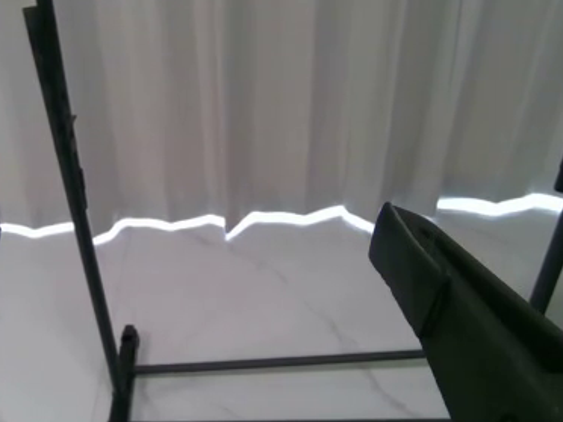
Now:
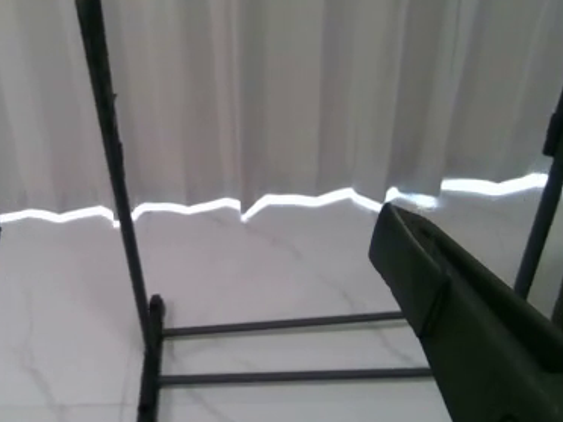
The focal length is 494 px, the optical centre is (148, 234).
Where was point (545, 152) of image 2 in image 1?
[558, 186]
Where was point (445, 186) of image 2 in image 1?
[441, 205]
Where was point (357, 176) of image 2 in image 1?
[349, 193]
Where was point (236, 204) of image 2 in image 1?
[221, 222]
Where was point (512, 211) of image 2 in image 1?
[510, 233]
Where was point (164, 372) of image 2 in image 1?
[134, 418]
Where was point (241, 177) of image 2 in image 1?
[226, 192]
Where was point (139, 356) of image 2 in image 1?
[108, 397]
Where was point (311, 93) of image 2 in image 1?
[301, 105]
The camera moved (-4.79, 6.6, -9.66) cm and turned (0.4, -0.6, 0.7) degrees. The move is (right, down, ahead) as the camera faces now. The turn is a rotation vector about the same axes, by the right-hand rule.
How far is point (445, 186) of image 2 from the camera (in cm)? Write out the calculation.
Same point in image 1: (441, 205)
Lens distortion: small
Corrected for the turn = (441, 205) rotated by (-0.4, 0.6, -0.7) degrees = (448, 205)
Parallax in y = 205 − 186 = 19 px
Pixels from centre = 205 − 234 = -29 px
Depth = (focal length × move down − pixels from centre × move ahead) / parallax = (494 × 6.6 − (-29) × (-9.66)) / 19 = (3260.4 − 280.14) / 19 = 2980.26 / 19 = 156.9 cm
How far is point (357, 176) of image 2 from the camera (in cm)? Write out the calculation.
Same point in image 1: (349, 193)
Lens distortion: small
Corrected for the turn = (349, 193) rotated by (-0.4, 0.6, -0.7) degrees = (354, 194)
Parallax in y = 194 − 176 = 18 px
Pixels from centre = 194 − 234 = -40 px
Depth = (focal length × move down − pixels from centre × move ahead) / parallax = (494 × 6.6 − (-40) × (-9.66)) / 18 = (3260.4 − 386.4) / 18 = 2874 / 18 = 159.7 cm
